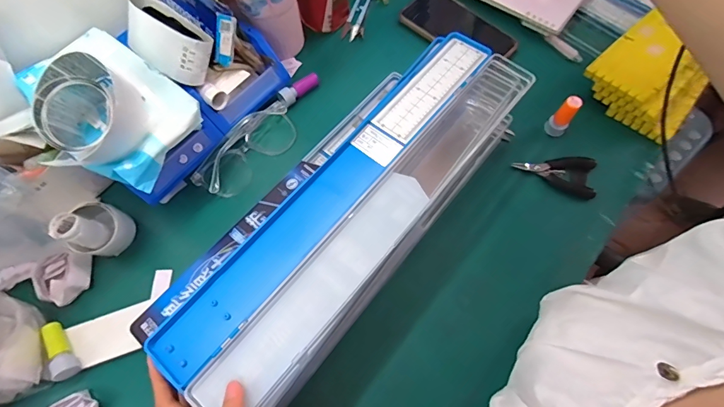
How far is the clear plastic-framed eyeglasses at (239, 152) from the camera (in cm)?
51.3
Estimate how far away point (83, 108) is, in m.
0.351
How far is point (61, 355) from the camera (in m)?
0.405
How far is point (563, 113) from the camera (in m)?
0.480
